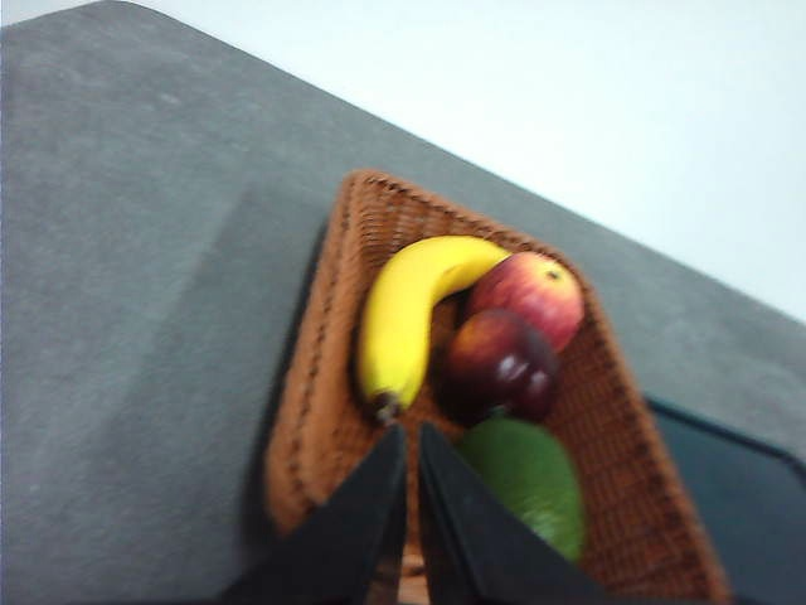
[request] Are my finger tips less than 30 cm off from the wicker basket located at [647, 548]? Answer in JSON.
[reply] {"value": true}
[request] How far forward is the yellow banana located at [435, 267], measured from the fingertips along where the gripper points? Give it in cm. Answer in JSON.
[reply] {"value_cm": 24.7}
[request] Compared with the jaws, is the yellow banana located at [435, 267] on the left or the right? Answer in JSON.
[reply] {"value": "right"}
